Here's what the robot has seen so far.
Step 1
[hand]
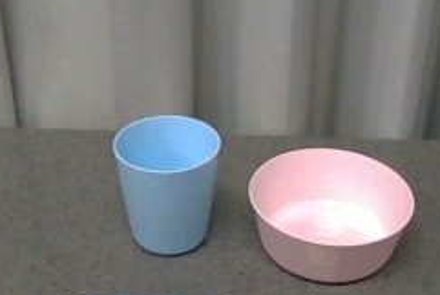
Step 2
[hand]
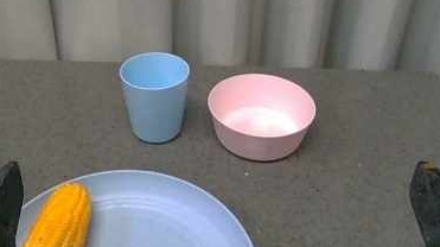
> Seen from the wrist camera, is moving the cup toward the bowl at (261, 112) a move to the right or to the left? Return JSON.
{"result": "right"}
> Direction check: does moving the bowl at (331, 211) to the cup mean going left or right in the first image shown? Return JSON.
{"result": "left"}
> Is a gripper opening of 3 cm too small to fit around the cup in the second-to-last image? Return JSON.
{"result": true}
